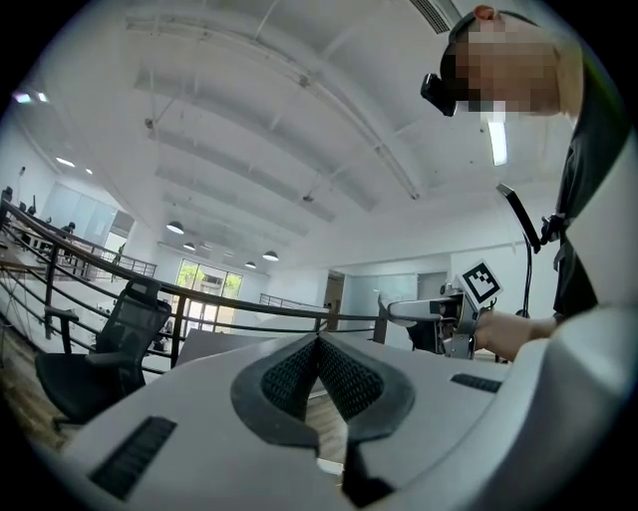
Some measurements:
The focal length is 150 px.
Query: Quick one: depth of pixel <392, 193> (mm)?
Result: The camera is 3264 mm from pixel <392, 193>.
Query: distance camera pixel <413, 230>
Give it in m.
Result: Pixel <413, 230> sits about 2.871 m away.
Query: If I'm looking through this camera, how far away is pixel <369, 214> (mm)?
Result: Its depth is about 3935 mm.
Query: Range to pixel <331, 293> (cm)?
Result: Roughly 640.9 cm from the viewpoint.
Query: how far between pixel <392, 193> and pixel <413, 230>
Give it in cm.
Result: Straight line: 107.6 cm.
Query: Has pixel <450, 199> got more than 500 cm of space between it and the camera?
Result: No.
